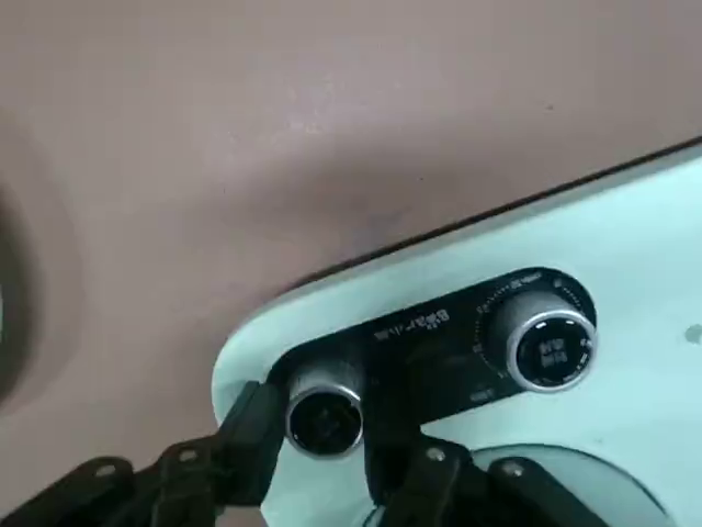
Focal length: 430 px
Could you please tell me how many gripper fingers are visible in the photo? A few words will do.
Two gripper fingers
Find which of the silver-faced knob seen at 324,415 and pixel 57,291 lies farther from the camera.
pixel 57,291
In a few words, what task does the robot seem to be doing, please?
Gripping or turning a control knob
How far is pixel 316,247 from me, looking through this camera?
21.3 centimeters
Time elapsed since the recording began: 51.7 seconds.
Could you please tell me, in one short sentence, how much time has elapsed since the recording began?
51.7 seconds have elapsed since the recording began.
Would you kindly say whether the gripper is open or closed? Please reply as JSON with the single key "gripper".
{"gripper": "open"}
